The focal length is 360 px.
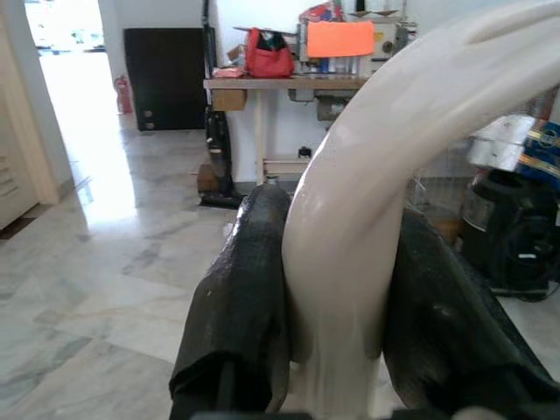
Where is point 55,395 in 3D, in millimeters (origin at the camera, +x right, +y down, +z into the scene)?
(-581, 497, 910)

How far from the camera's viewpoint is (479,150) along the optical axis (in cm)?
135.6

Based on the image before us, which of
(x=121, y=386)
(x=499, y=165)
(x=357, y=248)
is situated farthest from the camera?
(x=499, y=165)

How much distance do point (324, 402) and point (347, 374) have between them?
0.034ft

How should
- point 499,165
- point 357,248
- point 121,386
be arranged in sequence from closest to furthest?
point 357,248 < point 121,386 < point 499,165

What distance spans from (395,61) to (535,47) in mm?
23

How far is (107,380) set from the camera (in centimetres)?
94.8

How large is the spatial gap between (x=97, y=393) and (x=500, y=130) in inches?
59.46

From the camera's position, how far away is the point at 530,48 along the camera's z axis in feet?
0.199

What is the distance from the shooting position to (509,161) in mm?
1226

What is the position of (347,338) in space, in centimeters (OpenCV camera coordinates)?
(1.3, 2.5, 6.5)

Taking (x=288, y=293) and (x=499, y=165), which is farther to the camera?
(x=499, y=165)

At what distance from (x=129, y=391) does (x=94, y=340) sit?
0.236 meters

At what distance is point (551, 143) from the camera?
1211mm

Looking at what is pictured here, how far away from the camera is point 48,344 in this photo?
1.054m

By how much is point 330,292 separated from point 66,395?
1129 mm

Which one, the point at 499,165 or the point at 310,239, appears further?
the point at 499,165

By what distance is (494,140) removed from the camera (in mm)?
1293

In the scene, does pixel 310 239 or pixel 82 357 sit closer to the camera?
pixel 310 239

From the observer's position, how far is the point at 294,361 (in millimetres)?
72

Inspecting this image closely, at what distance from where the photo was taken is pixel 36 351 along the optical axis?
1.031 meters

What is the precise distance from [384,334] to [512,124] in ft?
4.704

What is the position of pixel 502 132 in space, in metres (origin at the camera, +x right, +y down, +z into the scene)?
(0.799, -0.257, 1.263)
